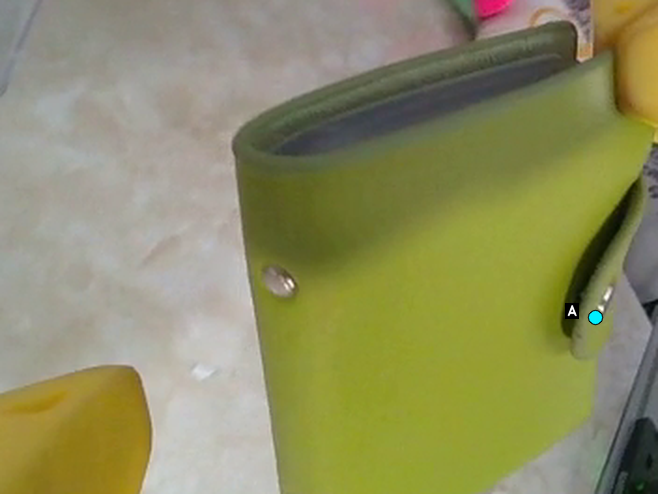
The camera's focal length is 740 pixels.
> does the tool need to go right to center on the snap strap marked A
yep
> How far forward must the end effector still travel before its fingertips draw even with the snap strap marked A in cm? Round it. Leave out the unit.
5
